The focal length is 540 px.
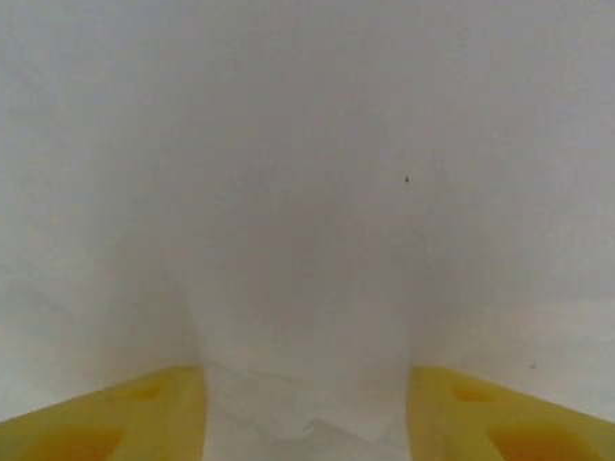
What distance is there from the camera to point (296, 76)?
7.7cm

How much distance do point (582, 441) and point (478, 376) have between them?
24 millimetres

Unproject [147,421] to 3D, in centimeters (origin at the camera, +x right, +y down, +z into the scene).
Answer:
(-2.1, 2.5, 7.1)

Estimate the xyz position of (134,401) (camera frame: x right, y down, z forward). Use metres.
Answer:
(-0.025, 0.024, 0.077)

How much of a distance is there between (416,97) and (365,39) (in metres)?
0.011

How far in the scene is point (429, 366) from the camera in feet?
0.297

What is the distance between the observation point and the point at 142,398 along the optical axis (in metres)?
0.079

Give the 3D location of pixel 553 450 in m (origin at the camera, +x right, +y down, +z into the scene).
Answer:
(0.031, 0.028, 0.071)

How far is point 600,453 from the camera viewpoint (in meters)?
0.064

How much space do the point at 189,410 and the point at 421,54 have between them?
6.3 centimetres

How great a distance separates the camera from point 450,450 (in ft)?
0.227

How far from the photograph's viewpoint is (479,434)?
6.8 centimetres

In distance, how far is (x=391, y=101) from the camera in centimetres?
7.8

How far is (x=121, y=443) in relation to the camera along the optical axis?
0.219ft

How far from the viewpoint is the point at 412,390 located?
0.090m
